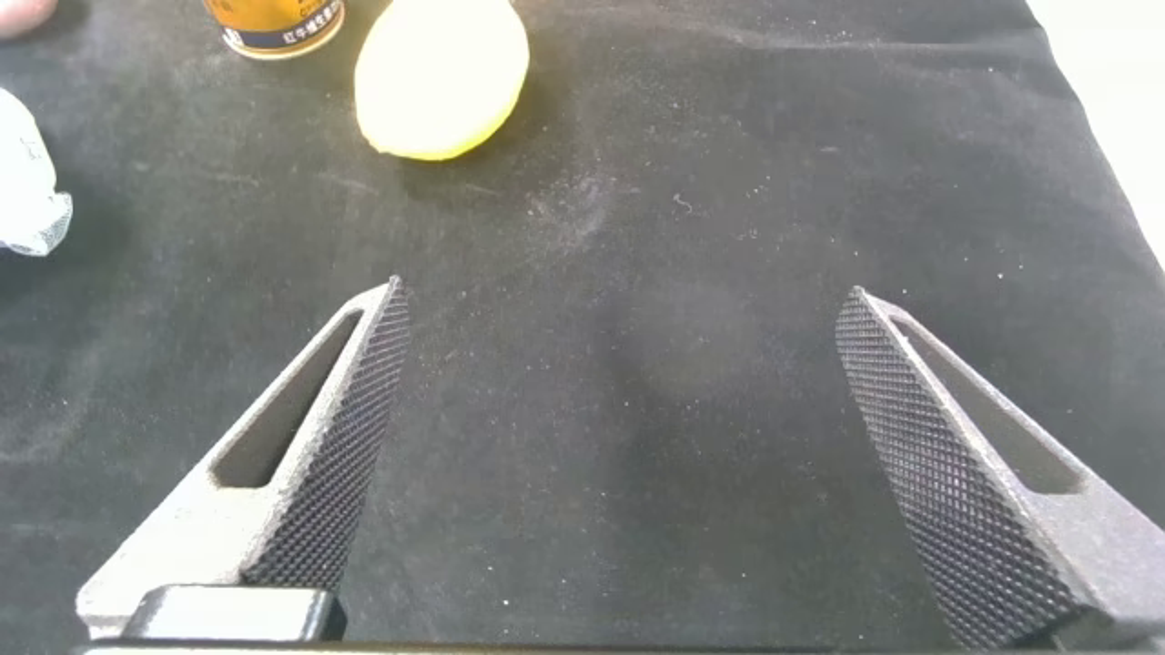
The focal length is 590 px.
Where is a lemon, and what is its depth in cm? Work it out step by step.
Location: (441, 77)
Edges: (354, 80), (525, 80)
Size in pixels = 525 - 354 = 171 px
Real size: about 7.1 cm
Depth = focal length * real size / size in pixels = 590 * 7.1 / 171 = 24.5 cm
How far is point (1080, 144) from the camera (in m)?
0.282
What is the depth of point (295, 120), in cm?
28.5
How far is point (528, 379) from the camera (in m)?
0.228
